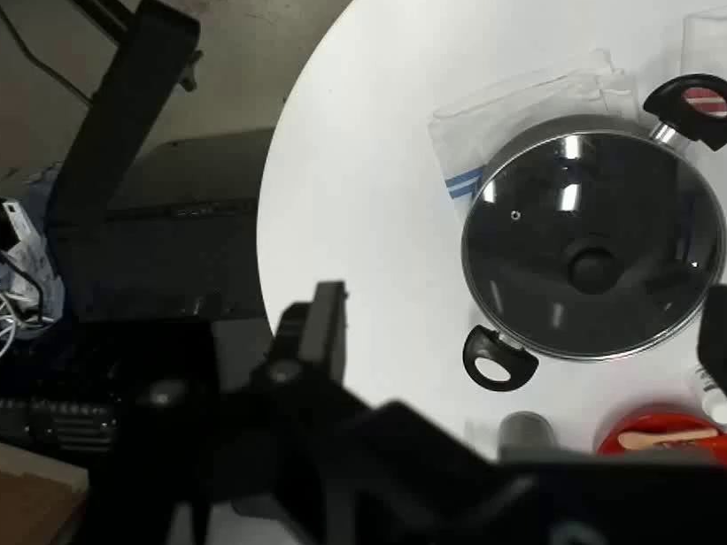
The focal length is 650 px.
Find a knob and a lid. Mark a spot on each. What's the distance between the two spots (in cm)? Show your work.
Knob: pixel (593, 268), depth ≈ 59.4 cm
Lid: pixel (610, 195), depth ≈ 61.8 cm
Offset in the image plane ≈ 7.2 cm
Depth offset = 61.8 - 59.4 = 2.4 cm
Straight-line distance = sqrt(offset in the image plane^2 + depth offset^2) = sqrt(7.2^2 + 2.4^2) = 7.6 cm
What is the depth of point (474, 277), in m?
0.69
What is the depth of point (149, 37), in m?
0.81
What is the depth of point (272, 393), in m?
0.11
